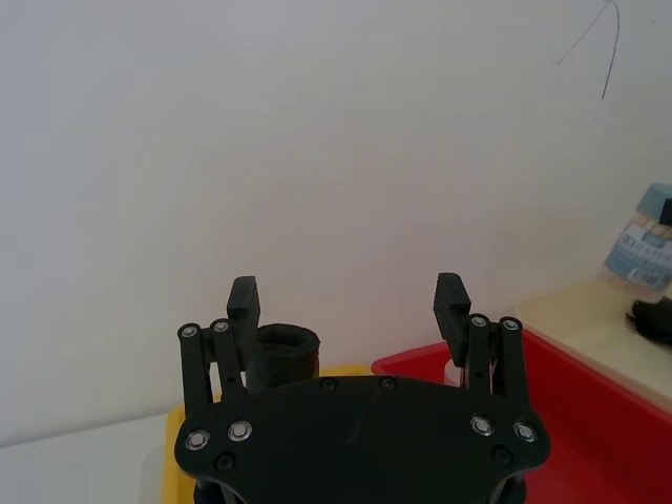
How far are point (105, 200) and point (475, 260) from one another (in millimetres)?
393

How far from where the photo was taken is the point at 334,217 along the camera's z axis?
0.427 m

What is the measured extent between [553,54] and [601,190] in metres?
0.184

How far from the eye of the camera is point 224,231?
0.398 metres

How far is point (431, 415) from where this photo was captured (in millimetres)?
107

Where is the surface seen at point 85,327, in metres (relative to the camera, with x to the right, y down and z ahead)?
(-0.235, 0.076, 0.383)

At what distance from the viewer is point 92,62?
318 mm

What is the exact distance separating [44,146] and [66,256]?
0.094 metres

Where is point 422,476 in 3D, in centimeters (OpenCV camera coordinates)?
(1.9, 5.2, 9.3)

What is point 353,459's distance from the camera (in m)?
0.097

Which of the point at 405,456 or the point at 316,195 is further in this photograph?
the point at 316,195

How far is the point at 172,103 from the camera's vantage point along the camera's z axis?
0.346 m

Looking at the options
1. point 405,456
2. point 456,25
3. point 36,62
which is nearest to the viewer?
point 405,456

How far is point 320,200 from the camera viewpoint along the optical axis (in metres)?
0.417

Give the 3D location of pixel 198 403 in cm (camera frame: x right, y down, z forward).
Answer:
(-4.2, 4.8, 12.5)

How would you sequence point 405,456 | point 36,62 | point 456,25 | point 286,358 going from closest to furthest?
point 405,456
point 286,358
point 36,62
point 456,25

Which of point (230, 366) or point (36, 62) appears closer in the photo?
point (230, 366)

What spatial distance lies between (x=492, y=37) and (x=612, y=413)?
13.94 inches

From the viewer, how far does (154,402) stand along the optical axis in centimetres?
42.4

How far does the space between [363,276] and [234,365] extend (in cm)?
32.8

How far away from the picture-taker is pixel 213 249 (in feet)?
1.313

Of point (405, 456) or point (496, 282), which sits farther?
point (496, 282)

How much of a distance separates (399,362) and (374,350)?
0.093m
